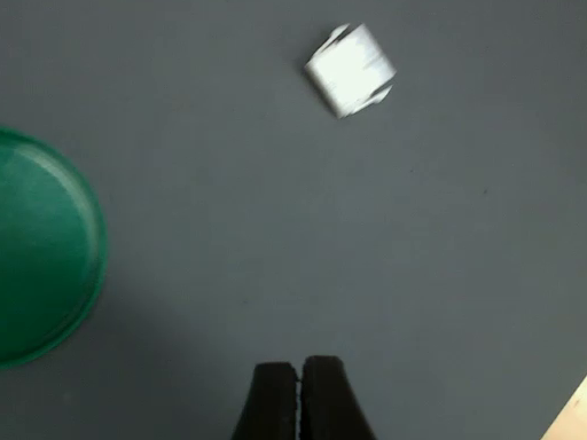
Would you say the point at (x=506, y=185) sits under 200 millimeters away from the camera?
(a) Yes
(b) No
b

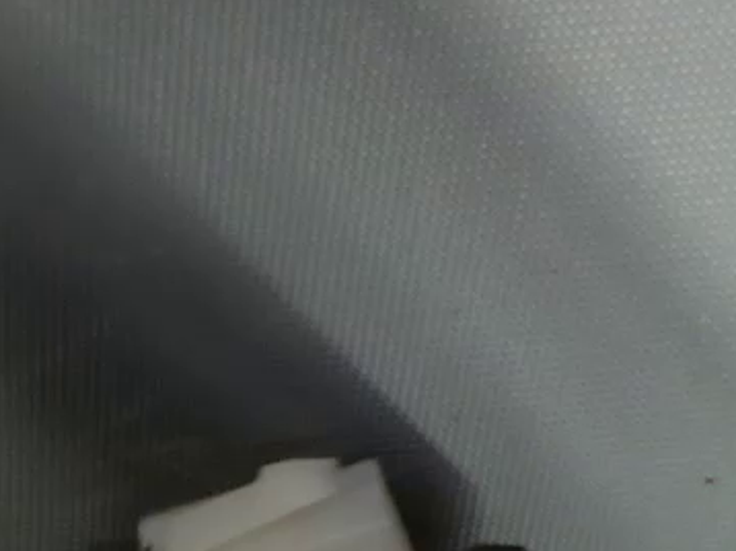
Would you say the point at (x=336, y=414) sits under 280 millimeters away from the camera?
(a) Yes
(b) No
a

